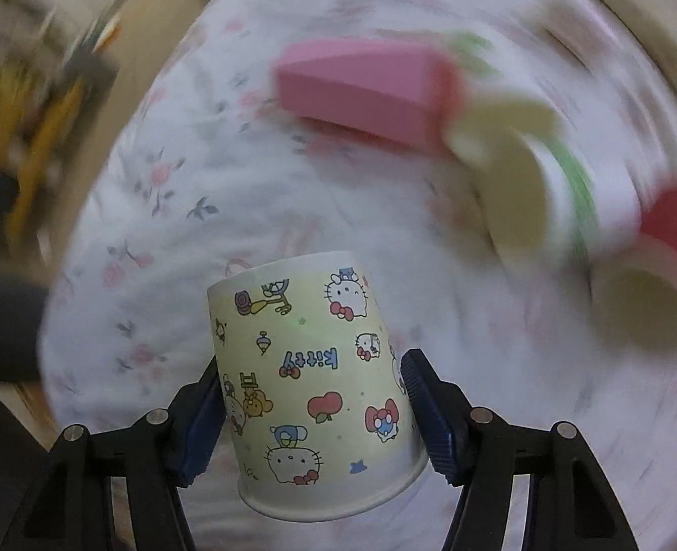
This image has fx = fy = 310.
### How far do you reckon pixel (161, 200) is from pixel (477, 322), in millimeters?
Approximately 229mm.

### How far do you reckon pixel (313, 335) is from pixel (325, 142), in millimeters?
Approximately 157mm.

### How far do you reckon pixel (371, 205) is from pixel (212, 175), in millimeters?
Approximately 113mm.

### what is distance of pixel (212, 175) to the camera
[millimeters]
Approximately 198mm.

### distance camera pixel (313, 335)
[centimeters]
Approximately 8cm.

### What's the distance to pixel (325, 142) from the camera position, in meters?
Approximately 0.19m.

